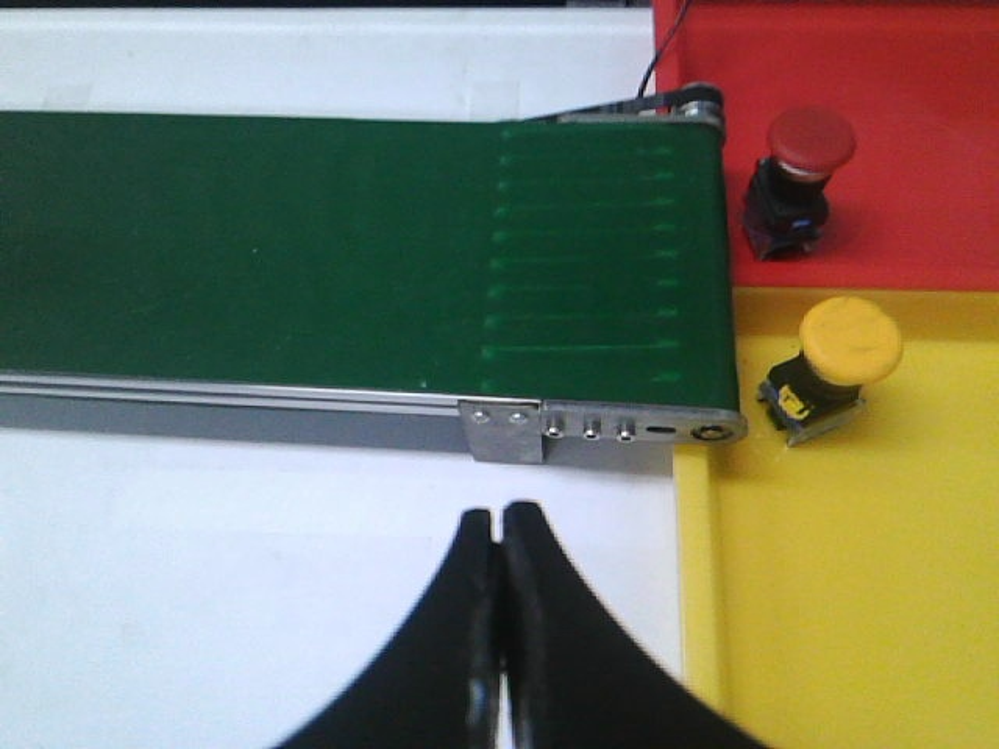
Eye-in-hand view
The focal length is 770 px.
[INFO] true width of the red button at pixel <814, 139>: 0.037 m
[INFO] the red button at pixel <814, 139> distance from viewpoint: 0.345 m
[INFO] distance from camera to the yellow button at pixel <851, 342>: 0.298 m
